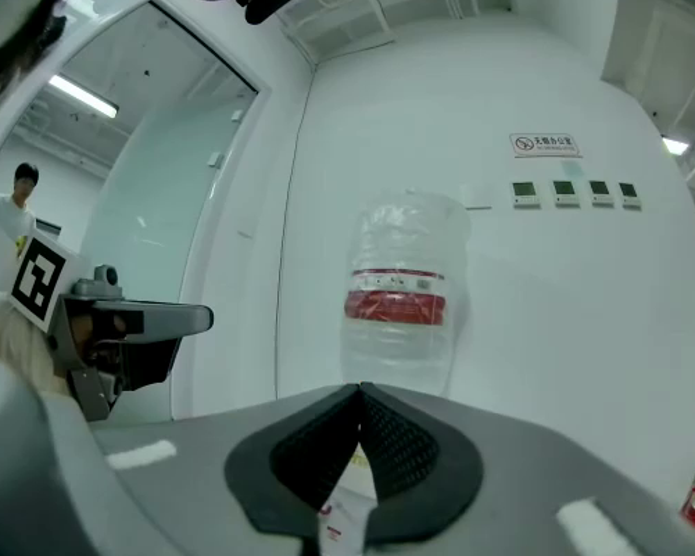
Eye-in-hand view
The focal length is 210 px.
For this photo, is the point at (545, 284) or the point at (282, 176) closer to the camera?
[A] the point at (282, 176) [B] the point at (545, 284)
B
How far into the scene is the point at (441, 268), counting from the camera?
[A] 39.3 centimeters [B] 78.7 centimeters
A
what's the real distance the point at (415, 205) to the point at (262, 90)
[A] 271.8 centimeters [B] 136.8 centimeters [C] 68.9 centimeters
B
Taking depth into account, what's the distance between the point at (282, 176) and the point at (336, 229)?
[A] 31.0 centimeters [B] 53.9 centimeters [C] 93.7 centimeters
B
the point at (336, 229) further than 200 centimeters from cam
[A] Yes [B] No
B
